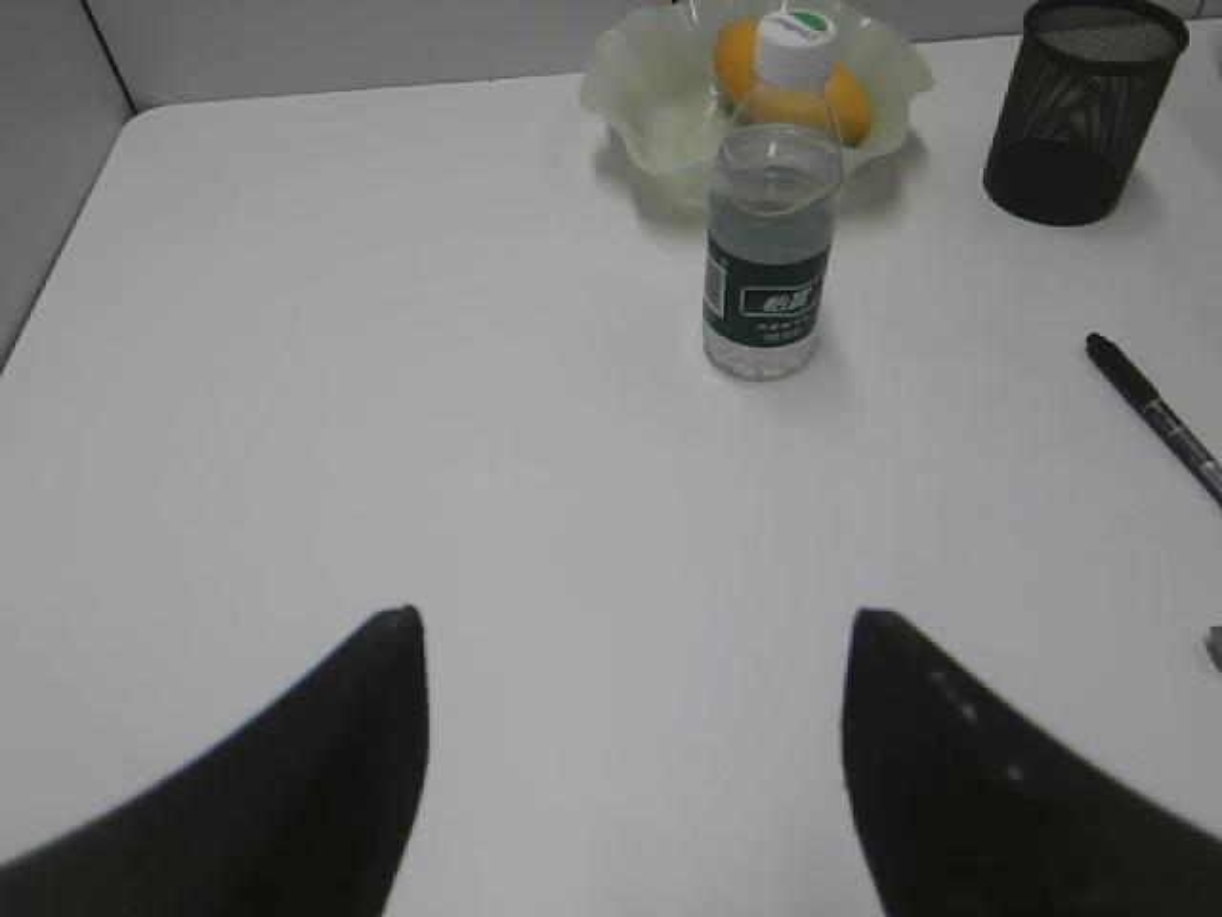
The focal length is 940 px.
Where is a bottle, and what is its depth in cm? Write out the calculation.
Pixel: (778, 167)
Endpoints: (710, 186), (839, 202)
Size in pixels = √((839 - 710)² + (202 - 186)²) = 130 px
Physical size ≈ 5.6 cm
Depth = focal length · physical size / size in pixels = 940 · 5.6 / 130 = 40.5 cm
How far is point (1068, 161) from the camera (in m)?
0.524
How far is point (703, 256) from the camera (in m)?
0.546
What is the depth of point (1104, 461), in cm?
43.7
